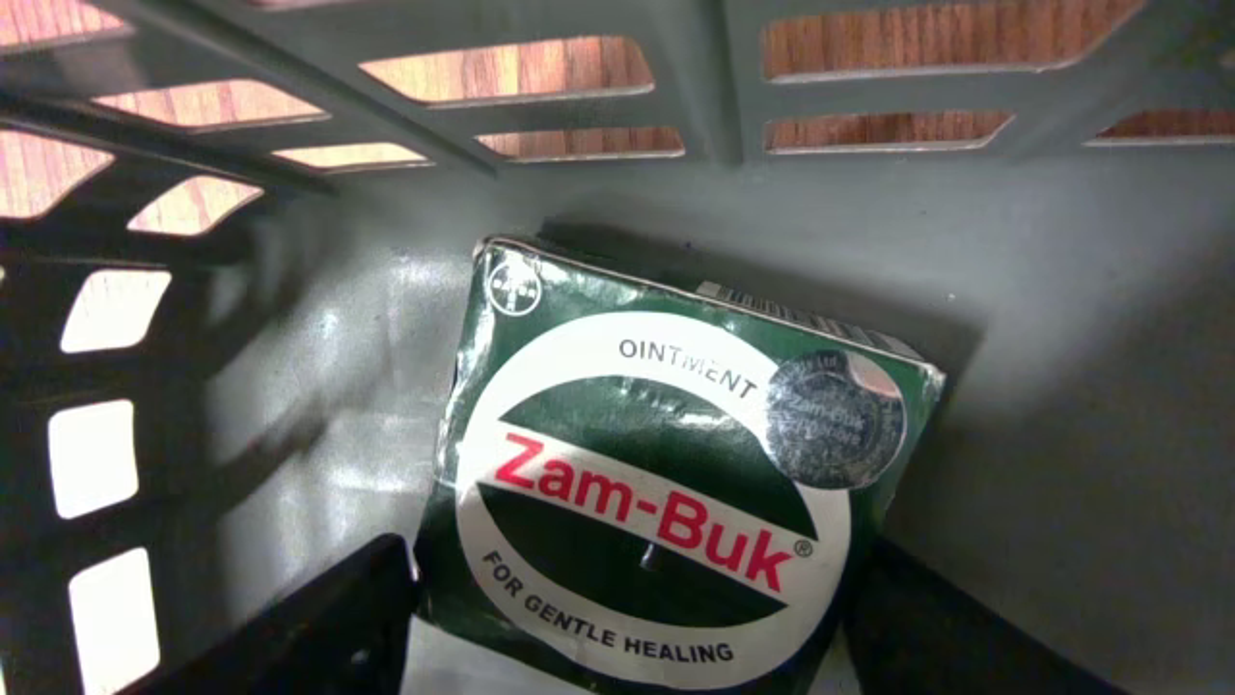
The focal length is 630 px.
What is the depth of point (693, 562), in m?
0.088
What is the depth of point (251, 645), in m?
0.065
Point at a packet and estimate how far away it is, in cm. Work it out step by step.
Pixel: (684, 423)
Edges: (440, 438), (873, 537)
Apparent size = √((873 − 440)² + (537 − 438)²) = 444 px
Actual size ≈ 6.2 cm
Distance from the camera = focal length × actual size ÷ apparent size = 630 × 6.2 ÷ 444 = 8.8 cm
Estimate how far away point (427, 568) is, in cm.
9.7
